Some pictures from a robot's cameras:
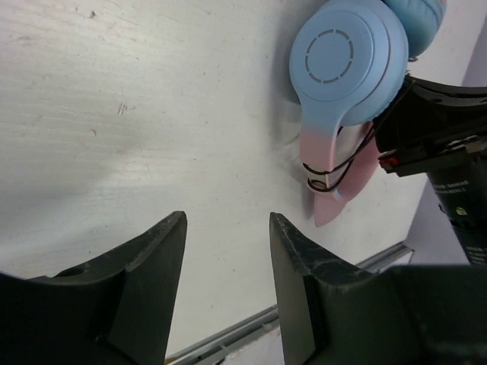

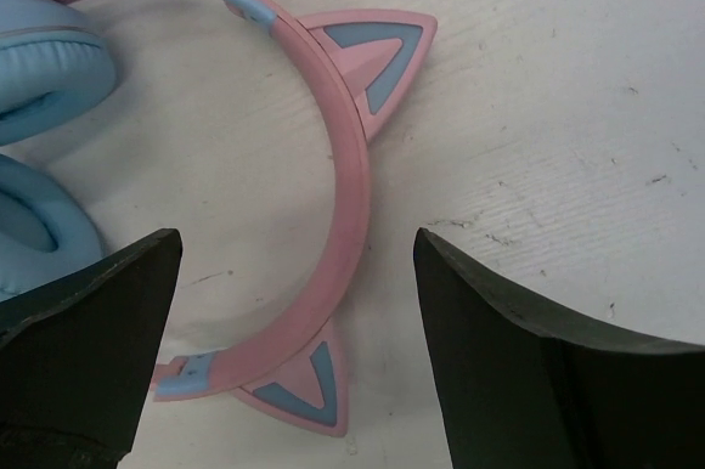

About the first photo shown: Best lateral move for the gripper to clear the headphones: left.
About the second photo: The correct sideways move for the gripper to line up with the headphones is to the left.
